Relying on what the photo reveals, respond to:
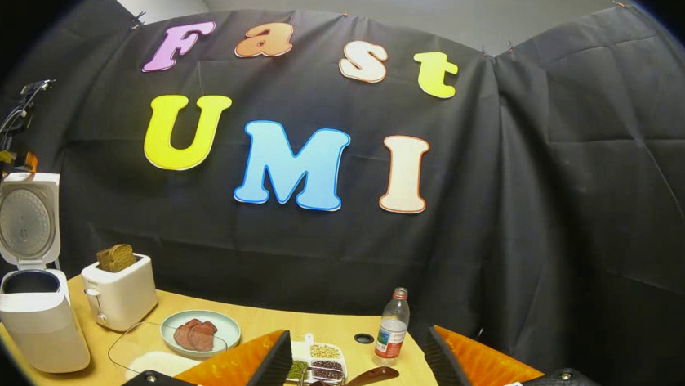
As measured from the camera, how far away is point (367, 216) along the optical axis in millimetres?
935

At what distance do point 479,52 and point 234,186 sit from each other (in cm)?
138.2

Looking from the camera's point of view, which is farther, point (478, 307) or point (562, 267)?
point (478, 307)

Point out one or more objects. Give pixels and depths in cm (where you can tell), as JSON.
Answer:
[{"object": "plate", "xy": [224, 322], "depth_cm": 56.7}, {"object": "wooden spoon", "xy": [355, 383], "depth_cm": 28.9}, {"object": "water bottle", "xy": [393, 329]}, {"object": "white toaster", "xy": [118, 291]}, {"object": "clear board", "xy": [147, 353]}, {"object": "white rice cooker", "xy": [40, 325]}]

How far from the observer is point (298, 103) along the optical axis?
0.938 meters

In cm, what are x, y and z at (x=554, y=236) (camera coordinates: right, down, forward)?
(67.4, 13.3, 62.0)

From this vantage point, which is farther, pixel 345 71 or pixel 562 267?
pixel 345 71

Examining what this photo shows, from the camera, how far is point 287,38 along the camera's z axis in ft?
3.090

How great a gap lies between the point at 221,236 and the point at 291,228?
10.20 inches

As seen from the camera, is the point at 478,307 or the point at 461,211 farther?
the point at 461,211

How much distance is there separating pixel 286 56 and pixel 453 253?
3.637 ft

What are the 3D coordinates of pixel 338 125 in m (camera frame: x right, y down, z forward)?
(-0.017, -0.287, 0.954)

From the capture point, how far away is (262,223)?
88.6cm

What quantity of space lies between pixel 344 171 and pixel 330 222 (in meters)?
0.211

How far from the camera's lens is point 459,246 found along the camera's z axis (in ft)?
2.866

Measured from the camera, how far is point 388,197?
0.943m

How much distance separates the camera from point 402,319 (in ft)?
1.614

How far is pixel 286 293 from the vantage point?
87.7cm
